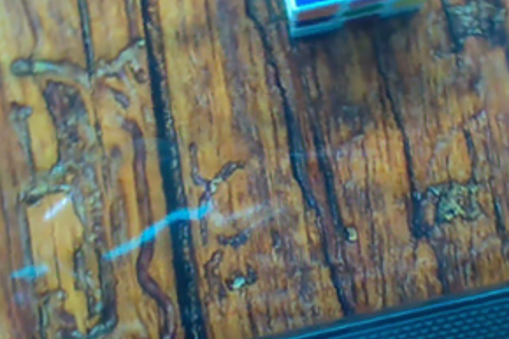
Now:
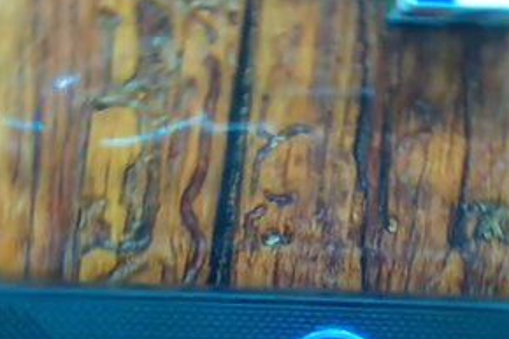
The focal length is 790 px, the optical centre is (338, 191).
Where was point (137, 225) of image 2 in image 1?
[100, 307]
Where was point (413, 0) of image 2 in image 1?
[294, 6]
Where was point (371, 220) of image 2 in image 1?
[329, 235]
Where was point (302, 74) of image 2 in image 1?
[222, 112]
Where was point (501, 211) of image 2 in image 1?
[455, 190]
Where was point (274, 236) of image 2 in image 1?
[239, 278]
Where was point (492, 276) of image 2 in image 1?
[466, 255]
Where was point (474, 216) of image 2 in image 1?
[430, 202]
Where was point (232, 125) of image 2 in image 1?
[167, 181]
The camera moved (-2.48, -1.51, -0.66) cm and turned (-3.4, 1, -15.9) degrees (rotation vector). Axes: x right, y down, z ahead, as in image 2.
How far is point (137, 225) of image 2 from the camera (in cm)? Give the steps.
In image 1: (100, 307)
Lens distortion: small
With the camera's turn undone = (100, 307) rotated by (3.4, -1, 15.9) degrees = (70, 189)
Parallax in x = 70 − 137 = -67 px
Pixels from centre = 70 − 338 = -268 px
Depth = (focal length × move right − pixels from centre × move ahead) / parallax = (790 × (-2.48) − (-268) × (-0.66)) / (-67) = (-1959.2 − 176.88) / (-67) = -2136.08 / (-67) = 31.9 cm
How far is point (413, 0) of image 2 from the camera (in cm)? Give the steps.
In image 1: (294, 6)
Lens distortion: small
With the camera's turn undone = (294, 6) rotated by (3.4, -1, 15.9) degrees = (339, -51)
Parallax in x = 339 − 413 = -74 px
Pixels from centre = 339 − 338 = 1 px
Depth = (focal length × move right − pixels from centre × move ahead) / parallax = (790 × (-2.48) − 1 × (-0.66)) / (-74) = (-1959.2 − (-0.66)) / (-74) = -1958.54 / (-74) = 26.5 cm
